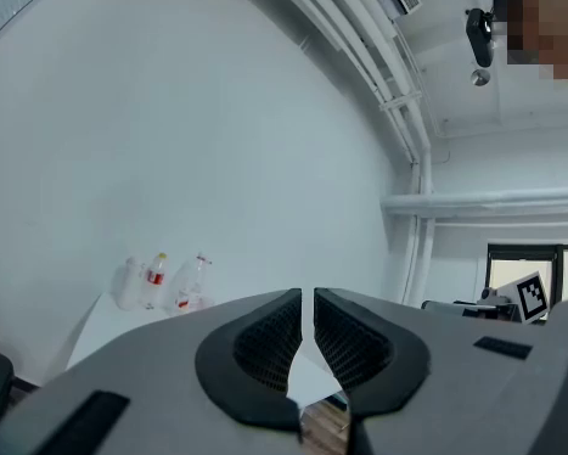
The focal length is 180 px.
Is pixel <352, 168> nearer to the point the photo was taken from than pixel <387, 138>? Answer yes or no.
Yes

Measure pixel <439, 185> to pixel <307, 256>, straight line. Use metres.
Around 1.81 m

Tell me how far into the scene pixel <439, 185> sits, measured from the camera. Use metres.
Around 1.65 m

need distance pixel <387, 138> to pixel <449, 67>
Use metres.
Around 1.16 m

